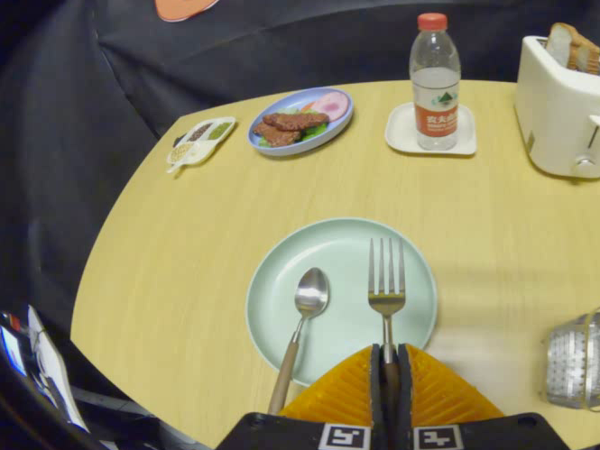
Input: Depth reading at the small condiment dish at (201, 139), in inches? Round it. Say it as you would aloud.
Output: Twenty-five inches
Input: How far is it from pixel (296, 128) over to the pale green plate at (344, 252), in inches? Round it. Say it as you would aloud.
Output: Eleven inches
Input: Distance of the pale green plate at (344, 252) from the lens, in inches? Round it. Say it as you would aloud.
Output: Thirteen inches
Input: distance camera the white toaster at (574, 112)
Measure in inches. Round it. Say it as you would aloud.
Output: Seven inches
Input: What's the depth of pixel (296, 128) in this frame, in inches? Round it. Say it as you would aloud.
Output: Nineteen inches
